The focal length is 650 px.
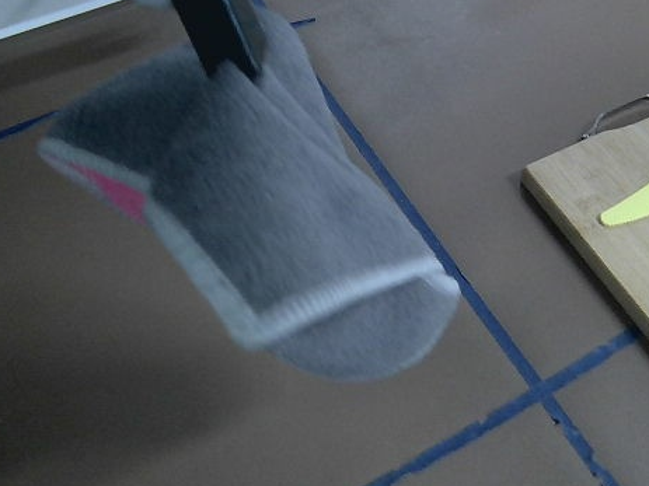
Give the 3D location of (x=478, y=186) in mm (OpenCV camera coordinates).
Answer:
(122, -45, 510)

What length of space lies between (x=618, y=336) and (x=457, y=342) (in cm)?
11.0

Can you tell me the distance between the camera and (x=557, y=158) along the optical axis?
1.641 ft

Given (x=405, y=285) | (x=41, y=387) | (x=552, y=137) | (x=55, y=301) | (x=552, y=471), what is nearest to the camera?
(x=405, y=285)

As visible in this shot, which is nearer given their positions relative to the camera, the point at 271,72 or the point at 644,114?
the point at 271,72

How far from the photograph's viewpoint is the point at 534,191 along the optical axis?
1.624ft

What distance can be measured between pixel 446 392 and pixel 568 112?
0.274 meters

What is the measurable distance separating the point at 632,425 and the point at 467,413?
104 millimetres

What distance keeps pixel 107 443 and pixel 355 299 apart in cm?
26.4

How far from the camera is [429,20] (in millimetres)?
614

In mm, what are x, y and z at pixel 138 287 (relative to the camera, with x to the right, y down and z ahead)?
(-135, 32, 476)

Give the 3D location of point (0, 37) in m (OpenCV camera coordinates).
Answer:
(-0.310, -0.198, 0.625)

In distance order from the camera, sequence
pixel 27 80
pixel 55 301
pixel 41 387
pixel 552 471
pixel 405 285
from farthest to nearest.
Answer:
pixel 27 80
pixel 55 301
pixel 41 387
pixel 552 471
pixel 405 285

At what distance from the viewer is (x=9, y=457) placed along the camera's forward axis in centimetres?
41.7

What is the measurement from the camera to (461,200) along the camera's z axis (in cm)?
50.4

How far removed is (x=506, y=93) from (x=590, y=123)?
0.076 meters

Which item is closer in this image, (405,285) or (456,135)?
(405,285)

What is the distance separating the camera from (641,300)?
436 millimetres

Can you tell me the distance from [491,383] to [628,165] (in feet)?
0.681

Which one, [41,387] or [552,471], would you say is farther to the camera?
[41,387]

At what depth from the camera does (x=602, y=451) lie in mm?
402

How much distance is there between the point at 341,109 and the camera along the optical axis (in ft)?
1.832

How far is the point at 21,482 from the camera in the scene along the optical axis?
0.409 m
